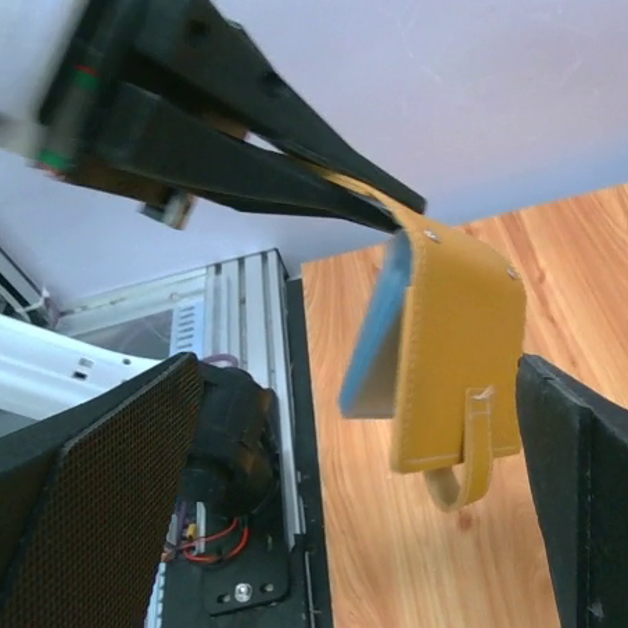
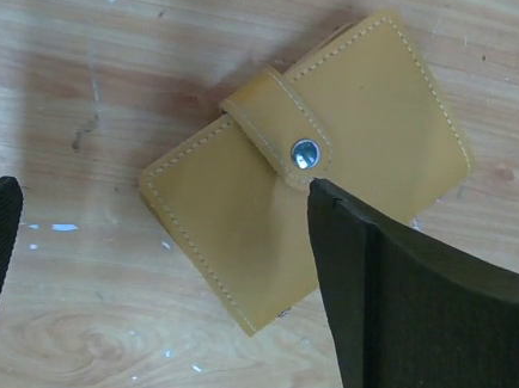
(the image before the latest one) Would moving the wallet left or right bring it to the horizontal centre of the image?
left
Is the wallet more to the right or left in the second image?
right
